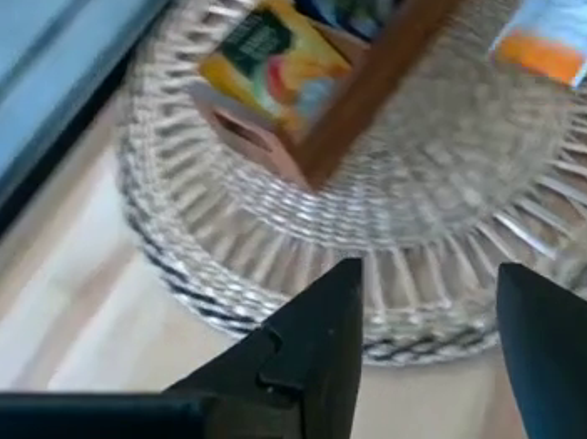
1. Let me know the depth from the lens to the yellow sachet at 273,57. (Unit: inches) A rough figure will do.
12 inches
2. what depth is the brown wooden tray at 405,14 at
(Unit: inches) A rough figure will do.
12 inches
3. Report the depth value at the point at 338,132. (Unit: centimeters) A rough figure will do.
32 centimeters
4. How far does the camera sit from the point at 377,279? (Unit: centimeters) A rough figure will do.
30 centimeters
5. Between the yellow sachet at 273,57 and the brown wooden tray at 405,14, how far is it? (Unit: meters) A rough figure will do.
0.08 meters
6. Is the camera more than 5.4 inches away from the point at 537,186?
yes
